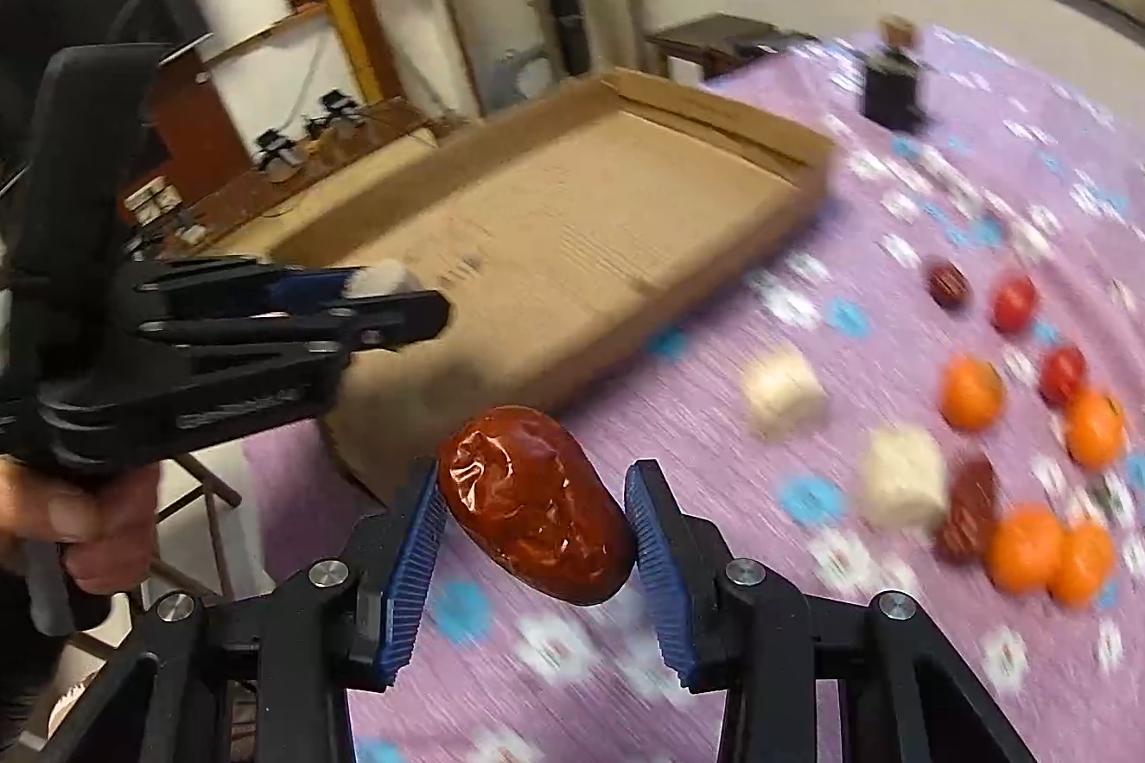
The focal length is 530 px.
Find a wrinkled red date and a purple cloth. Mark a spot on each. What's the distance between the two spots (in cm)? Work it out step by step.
Wrinkled red date: at (532, 504), depth ≈ 10.0 cm
Purple cloth: at (569, 690), depth ≈ 14.7 cm
Offset across the image ≈ 8.6 cm
Depth offset = 14.7 - 10.0 = 4.7 cm
Total distance = √(offset across the image² + depth offset²) = √(8.6² + 4.7²) = 9.8 cm
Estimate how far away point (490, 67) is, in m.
2.020
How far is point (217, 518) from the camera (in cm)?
111.1
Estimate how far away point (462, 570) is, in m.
0.187
